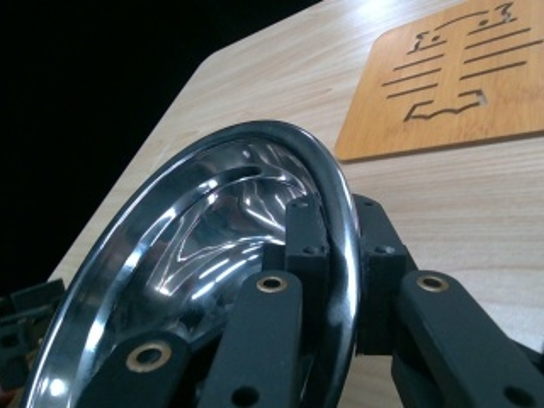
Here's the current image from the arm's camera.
Does pixel 194,19 or pixel 514,311 sit farther from the camera? -> pixel 194,19
Tell me which of pixel 509,97 and pixel 419,19 sits nearer to the lens. -> pixel 509,97
camera to pixel 136,165 longer than camera to pixel 339,140? Reply YES or NO. -> YES
Tell me if pixel 109,199 is nearer to the camera than 300 mm. Reply YES or NO. -> NO
